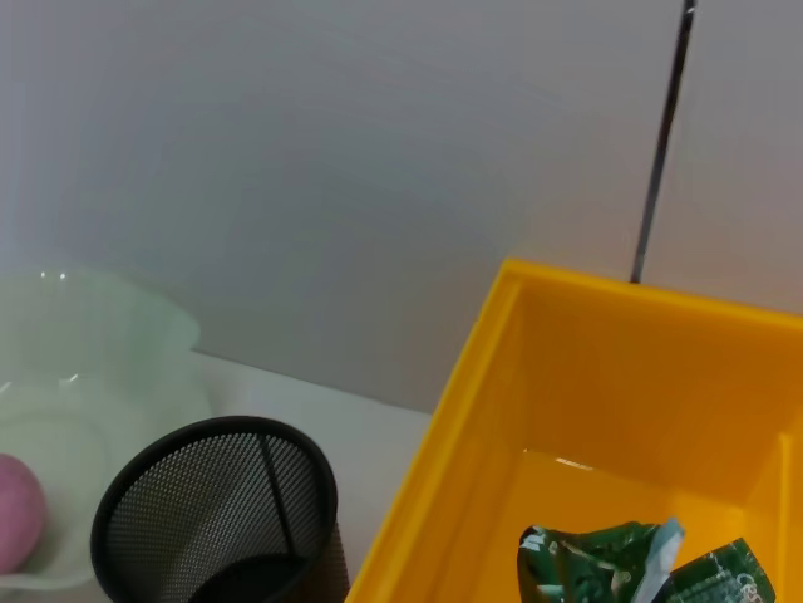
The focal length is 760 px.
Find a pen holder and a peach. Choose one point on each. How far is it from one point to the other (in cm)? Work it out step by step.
Pen holder: at (221, 503), depth ≈ 30.4 cm
Peach: at (20, 509), depth ≈ 33.0 cm
Gap across the image ≈ 9.3 cm
Depth gap = 33.0 - 30.4 = 2.6 cm
Distance = √(gap across the image² + depth gap²) = √(9.3² + 2.6²) = 9.7 cm
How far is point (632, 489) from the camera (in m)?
0.370
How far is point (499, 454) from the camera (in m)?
0.333
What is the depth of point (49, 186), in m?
0.412
